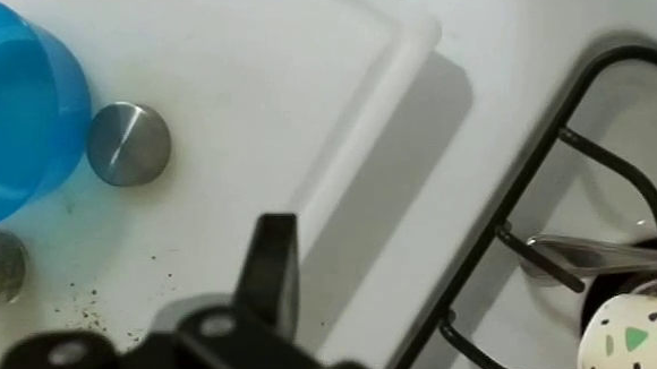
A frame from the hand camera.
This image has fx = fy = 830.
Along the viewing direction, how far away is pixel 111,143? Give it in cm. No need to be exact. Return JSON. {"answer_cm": 44}
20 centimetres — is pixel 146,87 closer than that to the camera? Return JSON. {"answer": false}
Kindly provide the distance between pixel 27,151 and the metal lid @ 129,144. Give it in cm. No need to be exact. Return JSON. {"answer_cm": 7}
